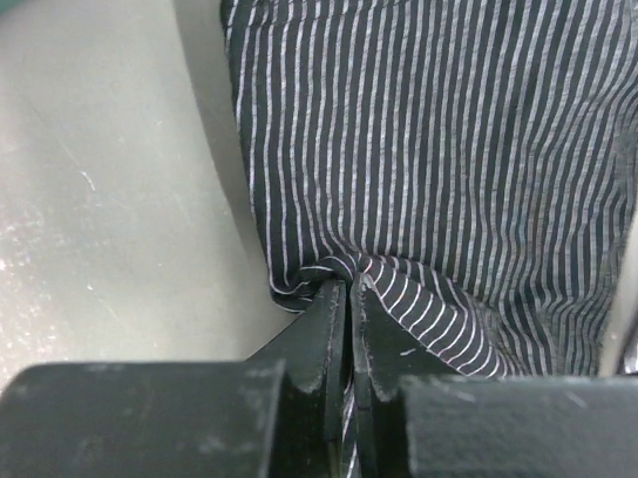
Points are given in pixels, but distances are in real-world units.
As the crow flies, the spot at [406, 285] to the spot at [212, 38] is 10.5 cm.
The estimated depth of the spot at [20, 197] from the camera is 12.8 cm.
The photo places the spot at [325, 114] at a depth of 15.3 cm.
